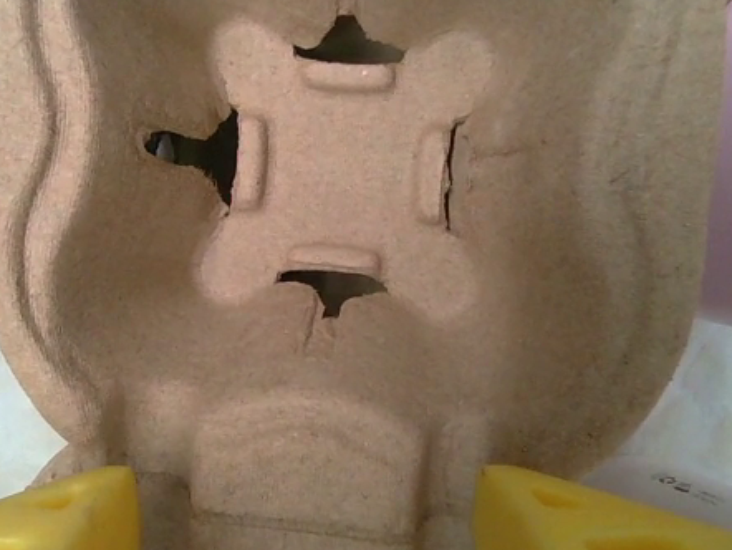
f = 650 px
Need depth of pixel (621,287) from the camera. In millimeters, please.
91
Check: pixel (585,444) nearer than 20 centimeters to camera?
yes
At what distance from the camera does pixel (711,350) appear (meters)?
0.249
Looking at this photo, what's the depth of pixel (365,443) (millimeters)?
92
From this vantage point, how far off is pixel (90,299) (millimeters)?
99
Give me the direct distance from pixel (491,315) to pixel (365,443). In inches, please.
1.3
